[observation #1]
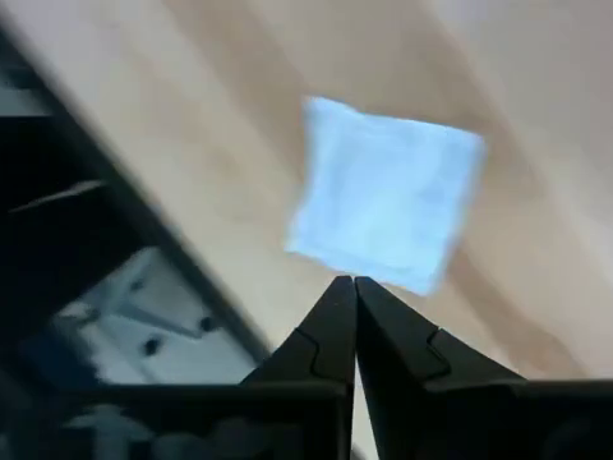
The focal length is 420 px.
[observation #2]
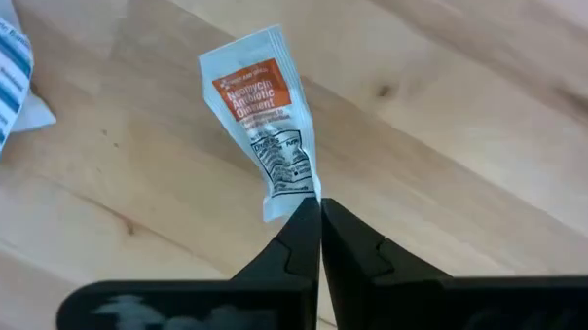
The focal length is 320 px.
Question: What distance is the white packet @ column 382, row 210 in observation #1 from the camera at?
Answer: Roughly 14.6 cm.

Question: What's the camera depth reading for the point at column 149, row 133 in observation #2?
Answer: Roughly 12.6 cm.

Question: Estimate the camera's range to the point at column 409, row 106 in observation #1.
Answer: Roughly 12.9 cm.

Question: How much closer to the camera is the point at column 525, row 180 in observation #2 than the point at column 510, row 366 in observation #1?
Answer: 3.1 cm.

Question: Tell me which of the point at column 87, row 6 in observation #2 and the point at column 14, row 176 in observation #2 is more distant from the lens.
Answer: The point at column 14, row 176 in observation #2.

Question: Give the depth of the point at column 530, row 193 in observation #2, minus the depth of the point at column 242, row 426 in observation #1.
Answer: 9.1 cm.

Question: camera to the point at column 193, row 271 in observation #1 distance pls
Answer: Roughly 20.3 cm.

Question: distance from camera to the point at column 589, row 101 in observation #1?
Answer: Roughly 10.9 cm.

